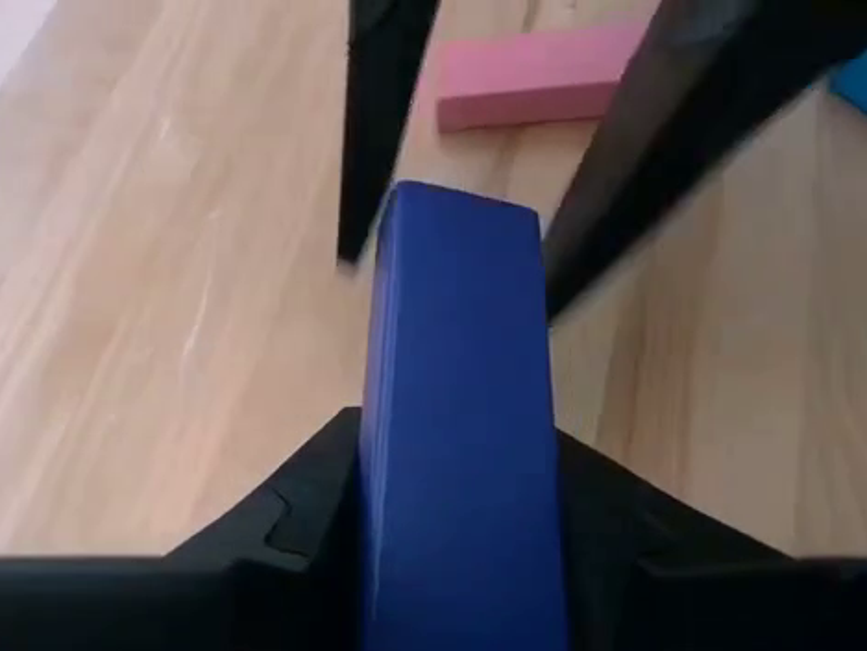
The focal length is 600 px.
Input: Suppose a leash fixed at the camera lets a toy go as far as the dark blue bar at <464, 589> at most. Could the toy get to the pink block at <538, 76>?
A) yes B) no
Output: B) no
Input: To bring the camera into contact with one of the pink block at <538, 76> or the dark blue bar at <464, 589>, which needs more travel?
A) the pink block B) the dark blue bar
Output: A) the pink block
